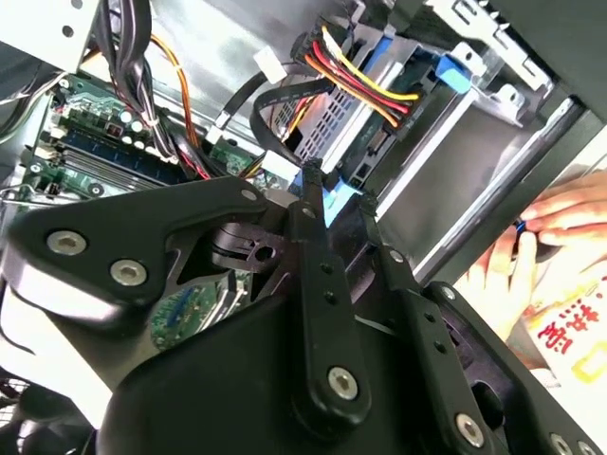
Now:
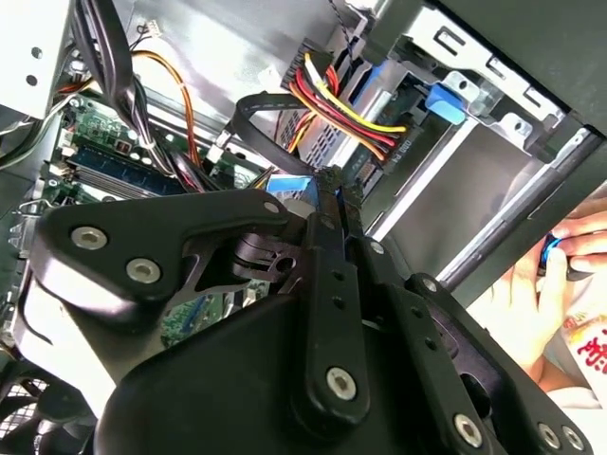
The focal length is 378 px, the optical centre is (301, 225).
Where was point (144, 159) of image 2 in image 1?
[136, 143]
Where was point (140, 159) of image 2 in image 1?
[133, 143]
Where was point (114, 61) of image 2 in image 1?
[135, 25]
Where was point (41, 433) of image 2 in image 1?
[23, 436]
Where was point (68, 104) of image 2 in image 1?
[58, 85]
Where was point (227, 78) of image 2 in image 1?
[220, 63]
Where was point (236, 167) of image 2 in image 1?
[228, 153]
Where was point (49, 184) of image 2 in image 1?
[31, 170]
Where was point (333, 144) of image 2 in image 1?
[342, 117]
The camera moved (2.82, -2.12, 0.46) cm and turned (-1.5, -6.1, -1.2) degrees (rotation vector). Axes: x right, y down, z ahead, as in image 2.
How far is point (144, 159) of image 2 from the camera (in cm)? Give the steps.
Match in image 1: (136, 143)
Lens distortion: small
Corrected for the turn = (136, 143) rotated by (1.5, 6.1, 1.2) degrees = (183, 133)
Shift in x = 183 - 144 = 39 px
Pixels from centre = 183 - 301 = -118 px
Depth = (focal length * move right - pixels from centre * move ahead) / shift = (378 * 2.82 - (-118) * 0.46) / 39 = (1065.96 - (-54.28)) / 39 = 1120.24 / 39 = 28.7 cm
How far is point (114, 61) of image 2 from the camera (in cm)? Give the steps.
Match in image 1: (135, 25)
Lens distortion: small
Corrected for the turn = (135, 25) rotated by (1.5, 6.1, 1.2) degrees = (183, 17)
Shift in x = 183 - 114 = 69 px
Pixels from centre = 183 - 301 = -118 px
Depth = (focal length * move right - pixels from centre * move ahead) / shift = (378 * 2.82 - (-118) * 0.46) / 69 = (1065.96 - (-54.28)) / 69 = 1120.24 / 69 = 16.2 cm
